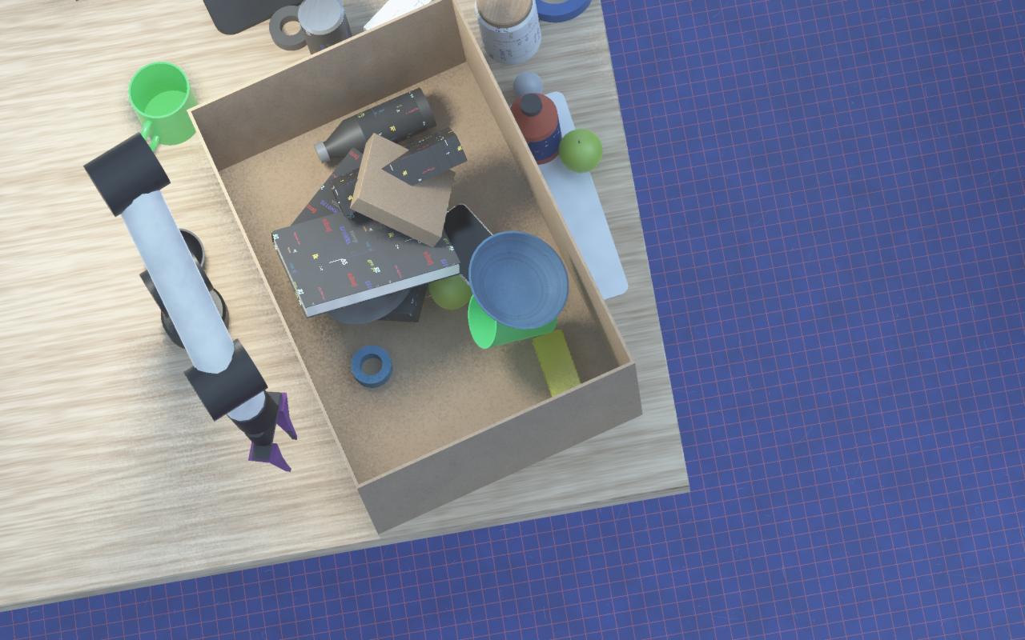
Q: What's the z-distance of the bowl near <518, 280> from the camera?
(A) 423 cm
(B) 138 cm
(C) 242 cm
(D) 741 cm
A: A
Q: What's the z-distance of the book near <356, 261> from the camera?
(A) 424 cm
(B) 253 cm
(C) 709 cm
A: A
Q: What's the z-distance of the box near <399, 198> from the camera?
(A) 270 cm
(B) 424 cm
(C) 665 cm
(D) 1044 cm
A: B
Q: What's the z-distance of point <571, 148> from the camera?
(A) 437 cm
(B) 1202 cm
(C) 725 cm
(D) 1993 cm
A: A
Q: What's the z-distance of the mug near <162, 103> from the camera?
(A) 450 cm
(B) 248 cm
A: A
Q: What's the z-distance of point <850, 541> from the camera?
(A) 329 cm
(B) 505 cm
(C) 774 cm
A: B
